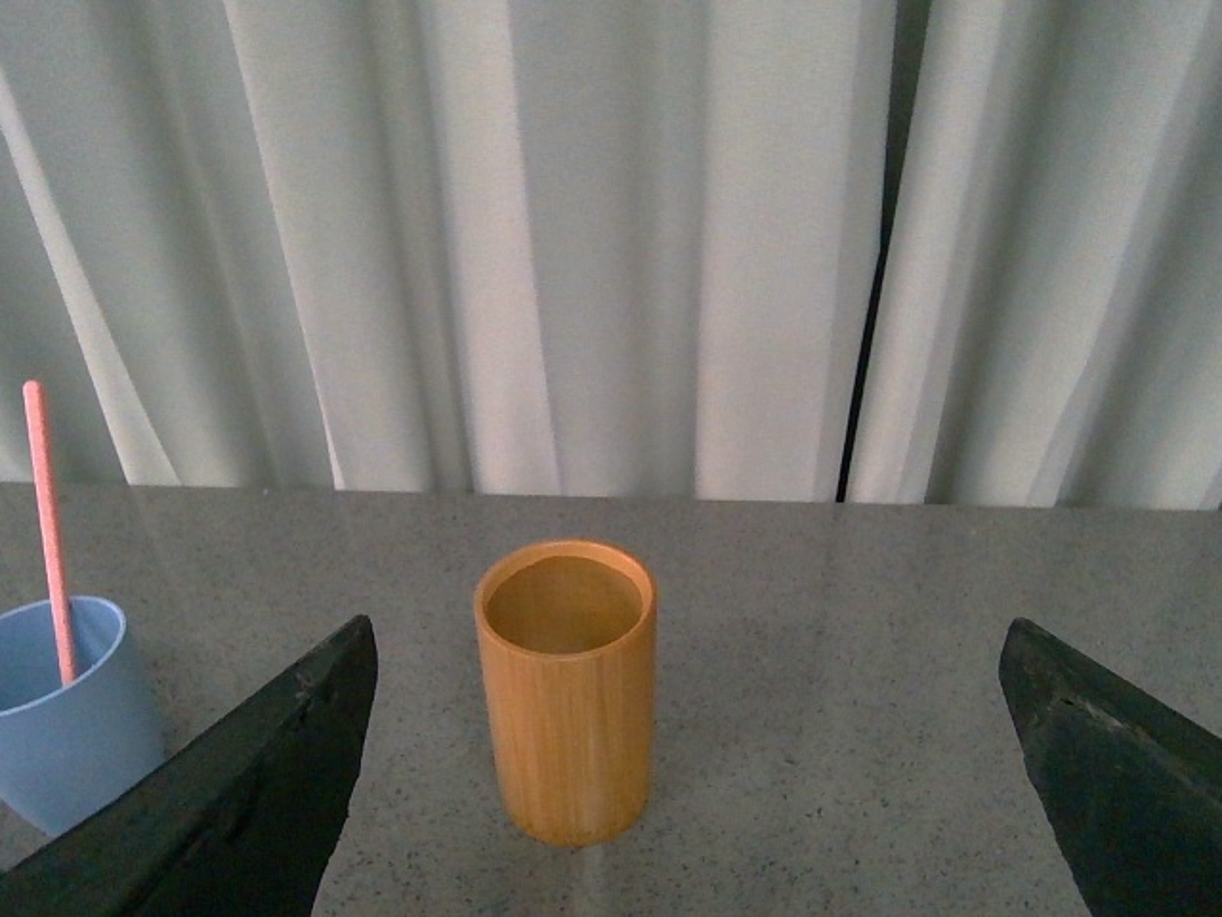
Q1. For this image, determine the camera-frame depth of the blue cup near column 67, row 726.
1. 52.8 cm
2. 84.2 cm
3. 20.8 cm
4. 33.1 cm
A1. 4. 33.1 cm

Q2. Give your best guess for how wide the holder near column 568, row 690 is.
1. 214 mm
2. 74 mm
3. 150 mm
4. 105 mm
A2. 2. 74 mm

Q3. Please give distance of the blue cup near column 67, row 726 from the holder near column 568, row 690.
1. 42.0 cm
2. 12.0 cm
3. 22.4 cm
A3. 3. 22.4 cm

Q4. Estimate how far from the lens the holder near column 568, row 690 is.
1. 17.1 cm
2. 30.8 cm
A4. 2. 30.8 cm

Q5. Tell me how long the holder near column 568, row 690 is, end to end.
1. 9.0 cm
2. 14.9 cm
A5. 2. 14.9 cm

